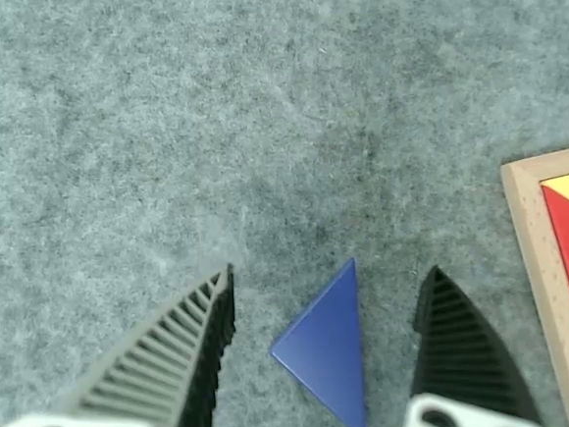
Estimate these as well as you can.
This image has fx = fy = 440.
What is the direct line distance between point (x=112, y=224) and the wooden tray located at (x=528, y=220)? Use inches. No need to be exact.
6 inches or so.
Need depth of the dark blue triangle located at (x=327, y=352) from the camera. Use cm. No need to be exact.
Depth: 16 centimetres.
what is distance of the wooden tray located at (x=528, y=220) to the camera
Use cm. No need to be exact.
It's about 17 centimetres away.
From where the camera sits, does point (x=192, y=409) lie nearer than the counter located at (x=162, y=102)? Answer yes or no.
yes
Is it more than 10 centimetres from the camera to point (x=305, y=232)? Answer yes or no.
yes
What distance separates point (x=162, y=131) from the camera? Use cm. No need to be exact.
About 18 centimetres from the camera.
